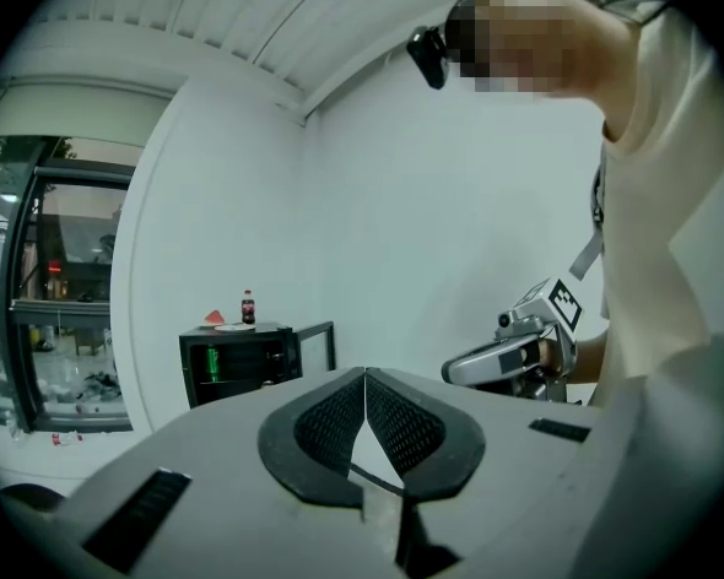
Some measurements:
Between the point at (482, 292) and the fridge at (241, 361), the lens is nearest to the point at (482, 292).
distance from the point at (333, 323) to the fridge at (241, 361) is roughly 49 cm
For the point at (389, 434) versus the point at (333, 323), the deeper object is the point at (333, 323).
In camera coordinates, the point at (357, 150) has a depth of 91 cm.
The estimated distance from the point at (389, 434) to the point at (290, 268) is 106 cm.
The point at (435, 314) is at a depth of 68 cm.
